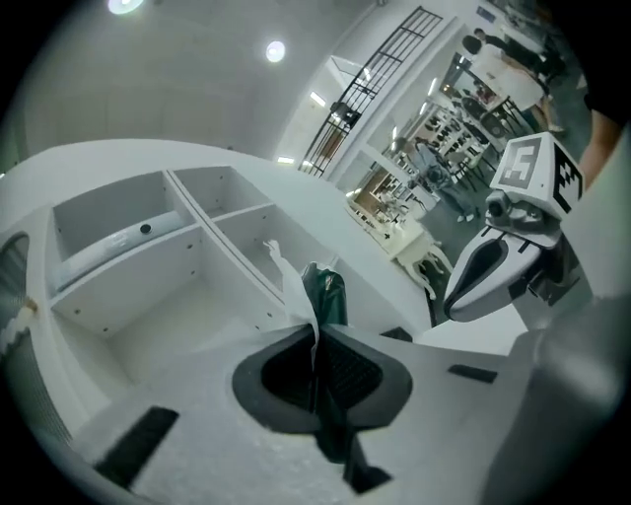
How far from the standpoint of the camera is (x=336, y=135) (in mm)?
3247

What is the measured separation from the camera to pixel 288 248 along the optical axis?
604mm

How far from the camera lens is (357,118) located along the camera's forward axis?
2.859m

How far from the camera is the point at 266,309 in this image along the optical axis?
1.060 ft

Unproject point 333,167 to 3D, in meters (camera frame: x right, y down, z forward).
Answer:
(0.473, -2.160, 3.487)

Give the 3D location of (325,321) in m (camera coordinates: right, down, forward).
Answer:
(0.008, 0.052, 0.106)

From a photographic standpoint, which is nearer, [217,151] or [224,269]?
[224,269]

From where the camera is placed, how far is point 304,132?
3324mm

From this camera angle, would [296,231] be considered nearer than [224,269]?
No

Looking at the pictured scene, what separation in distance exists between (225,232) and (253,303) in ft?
0.760

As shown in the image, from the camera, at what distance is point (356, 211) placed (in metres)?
1.834

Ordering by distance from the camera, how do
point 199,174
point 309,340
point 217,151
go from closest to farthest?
1. point 309,340
2. point 199,174
3. point 217,151

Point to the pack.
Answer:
[325, 294]

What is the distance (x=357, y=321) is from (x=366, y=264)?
56.7cm

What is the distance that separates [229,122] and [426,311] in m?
4.662

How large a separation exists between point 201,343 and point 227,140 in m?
4.094

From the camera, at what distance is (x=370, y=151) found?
308.5 cm

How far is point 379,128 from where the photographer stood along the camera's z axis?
286.4 centimetres
